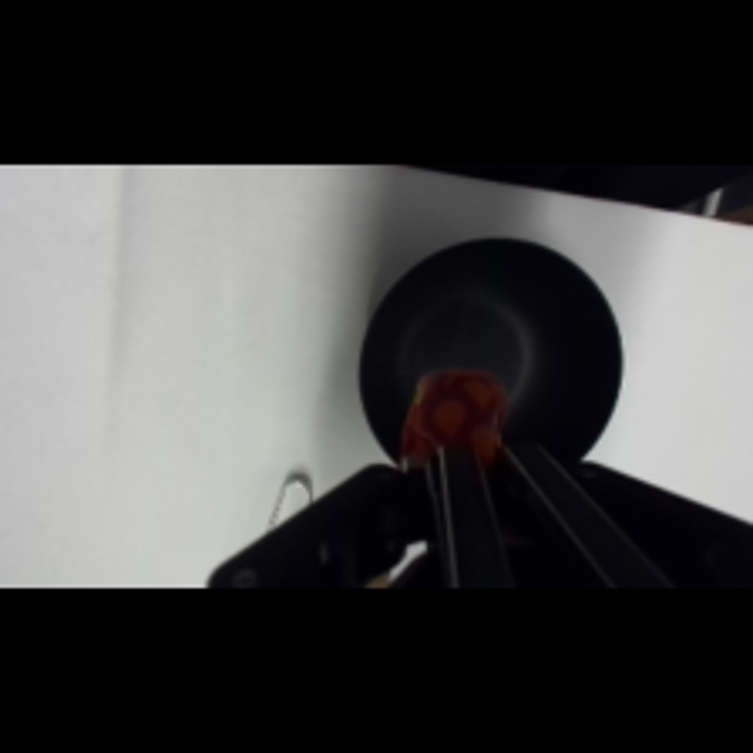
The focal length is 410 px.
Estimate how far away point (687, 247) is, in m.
0.32
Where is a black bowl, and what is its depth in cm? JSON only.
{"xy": [522, 314], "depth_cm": 31.4}
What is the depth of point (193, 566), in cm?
34.6
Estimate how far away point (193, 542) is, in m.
0.34
